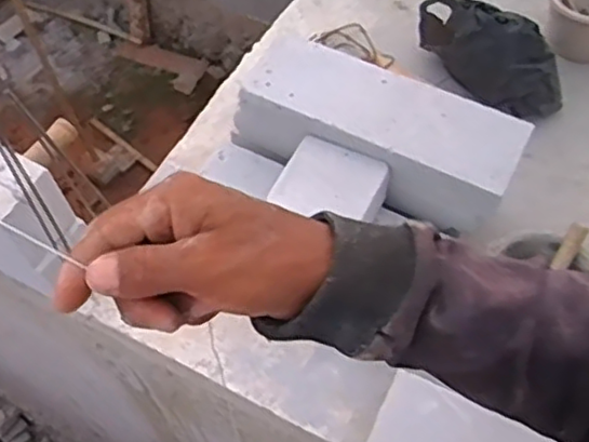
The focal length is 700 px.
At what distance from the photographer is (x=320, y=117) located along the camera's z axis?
141.7cm

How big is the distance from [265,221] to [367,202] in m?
1.109

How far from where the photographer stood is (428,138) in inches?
54.60

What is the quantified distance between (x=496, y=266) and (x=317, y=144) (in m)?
1.070

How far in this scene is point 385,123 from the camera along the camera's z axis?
55.34 inches

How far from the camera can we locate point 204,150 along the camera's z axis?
174.6 centimetres

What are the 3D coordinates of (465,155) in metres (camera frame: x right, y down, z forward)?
(0.334, -0.131, 1.374)

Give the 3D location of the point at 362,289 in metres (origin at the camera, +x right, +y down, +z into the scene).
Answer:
(0.032, 0.032, 0.335)

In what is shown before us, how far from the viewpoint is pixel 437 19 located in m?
1.821

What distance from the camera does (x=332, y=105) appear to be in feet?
4.672

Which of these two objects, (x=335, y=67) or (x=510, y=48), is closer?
(x=335, y=67)

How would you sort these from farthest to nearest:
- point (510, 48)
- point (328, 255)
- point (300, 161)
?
point (510, 48), point (300, 161), point (328, 255)

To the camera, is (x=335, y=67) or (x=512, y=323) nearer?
(x=512, y=323)

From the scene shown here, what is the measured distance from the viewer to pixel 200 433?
6.994 feet

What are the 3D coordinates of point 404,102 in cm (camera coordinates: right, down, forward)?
(22.8, -24.7, 144.1)

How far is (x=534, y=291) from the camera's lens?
368mm

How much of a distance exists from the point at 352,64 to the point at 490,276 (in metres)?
1.184

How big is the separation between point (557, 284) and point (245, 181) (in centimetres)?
119.6

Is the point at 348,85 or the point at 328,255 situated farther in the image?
the point at 348,85

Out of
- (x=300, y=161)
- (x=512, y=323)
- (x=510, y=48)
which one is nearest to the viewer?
(x=512, y=323)

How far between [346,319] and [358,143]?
3.616 feet

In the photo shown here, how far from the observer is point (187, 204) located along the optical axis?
12.69 inches

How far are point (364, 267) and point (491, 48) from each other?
146.7 cm
